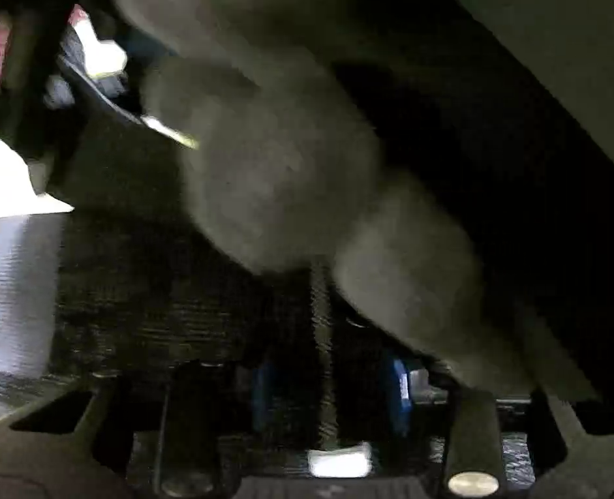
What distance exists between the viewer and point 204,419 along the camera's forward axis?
0.080m

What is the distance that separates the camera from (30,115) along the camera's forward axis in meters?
0.125

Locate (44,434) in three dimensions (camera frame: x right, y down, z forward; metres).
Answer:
(-0.043, 0.030, 0.067)

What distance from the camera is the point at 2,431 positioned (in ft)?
0.216

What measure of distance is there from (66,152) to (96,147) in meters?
0.010

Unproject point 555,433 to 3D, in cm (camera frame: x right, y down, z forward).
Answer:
(4.1, 3.1, 7.0)

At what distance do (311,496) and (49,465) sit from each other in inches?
1.52

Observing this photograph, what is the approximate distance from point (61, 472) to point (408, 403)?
0.217ft

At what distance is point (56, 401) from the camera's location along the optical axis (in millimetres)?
81

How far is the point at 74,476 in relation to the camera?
59mm

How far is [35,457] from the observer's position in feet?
0.200

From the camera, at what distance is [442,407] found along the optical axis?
0.087 meters

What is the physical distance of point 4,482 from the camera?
5.5 cm

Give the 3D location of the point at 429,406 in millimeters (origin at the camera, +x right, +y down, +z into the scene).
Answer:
(24, 31, 90)

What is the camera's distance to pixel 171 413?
81 mm
